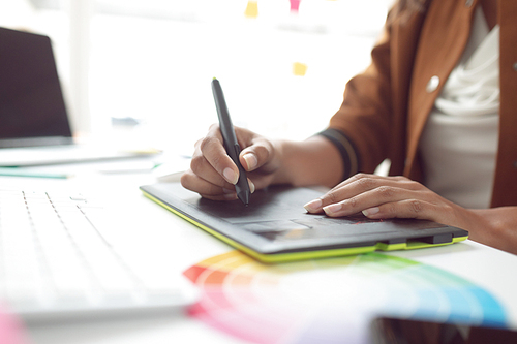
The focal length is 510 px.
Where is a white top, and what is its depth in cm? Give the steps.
Pixel: (465, 123)
Edge pixels: (455, 201), (480, 7)
Size in pixels = sqrt((480 - 455)**2 + (201 - 7)**2) = 196 px
Physical size ~ 25.0 cm
Depth = focal length * physical size / size in pixels = 510 * 25.0 / 196 = 65.1 cm
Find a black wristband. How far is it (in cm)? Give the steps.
Pixel: (343, 151)
Edge pixels: (331, 128), (356, 173)
Size in pixels = sqrt((356 - 331)**2 + (173 - 128)**2) = 51 px
Physical size ~ 6.7 cm
Depth = focal length * physical size / size in pixels = 510 * 6.7 / 51 = 67.0 cm
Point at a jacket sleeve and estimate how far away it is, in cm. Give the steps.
Pixel: (377, 100)
Edge pixels: (346, 177), (406, 11)
Size in pixels = sqrt((406 - 346)**2 + (177 - 11)**2) = 177 px
Physical size ~ 25.4 cm
Depth = focal length * physical size / size in pixels = 510 * 25.4 / 177 = 73.2 cm
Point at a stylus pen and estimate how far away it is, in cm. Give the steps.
Pixel: (231, 141)
Edge pixels: (214, 77), (246, 205)
Size in pixels = sqrt((246 - 214)**2 + (205 - 77)**2) = 132 px
Physical size ~ 12.2 cm
Depth = focal length * physical size / size in pixels = 510 * 12.2 / 132 = 47.1 cm
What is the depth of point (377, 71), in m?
0.767
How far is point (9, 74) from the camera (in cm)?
64.1
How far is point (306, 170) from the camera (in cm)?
59.1
